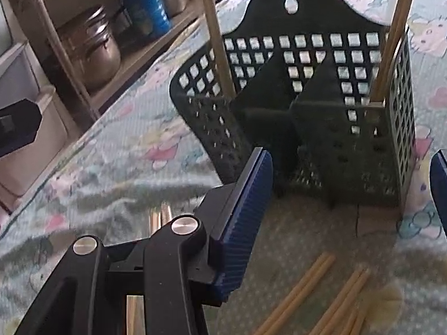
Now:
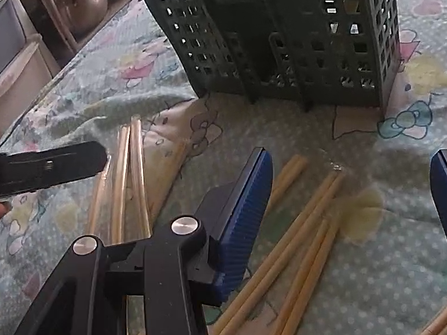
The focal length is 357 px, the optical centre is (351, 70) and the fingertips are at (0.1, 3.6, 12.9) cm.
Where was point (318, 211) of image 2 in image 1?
[347, 303]
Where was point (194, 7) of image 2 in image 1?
[224, 117]
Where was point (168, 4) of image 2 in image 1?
[197, 109]
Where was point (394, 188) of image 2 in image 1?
[412, 283]
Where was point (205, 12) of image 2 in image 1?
[235, 123]
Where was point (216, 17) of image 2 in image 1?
[245, 128]
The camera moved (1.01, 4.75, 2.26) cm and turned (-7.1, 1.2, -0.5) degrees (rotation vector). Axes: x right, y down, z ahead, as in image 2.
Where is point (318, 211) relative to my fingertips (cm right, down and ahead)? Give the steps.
Same point in image 1: (347, 303)
Lens distortion: too large to triangulate
Depth by eye ~ 19.2 cm
Right of the camera ~ -1.9 cm
Down from the camera ~ 8.1 cm
From the fingertips = (right, down, depth) - fingertips = (-1.9, 8.1, 19.2) - (0.1, 3.6, 12.9) = (-2.0, 4.5, 6.3) cm
If I closed now, would that point be between the fingertips? no
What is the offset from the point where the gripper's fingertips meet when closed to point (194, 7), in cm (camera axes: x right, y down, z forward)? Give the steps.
Same point in image 1: (224, 117)
Lens distortion: too large to triangulate
Depth by eye ~ 23.8 cm
Right of the camera ~ -11.4 cm
Down from the camera ~ -4.5 cm
From the fingertips = (right, down, depth) - fingertips = (-11.4, -4.5, 23.8) - (0.1, 3.6, 12.9) = (-11.5, -8.1, 10.9) cm
If I closed now, would that point be between the fingertips? no
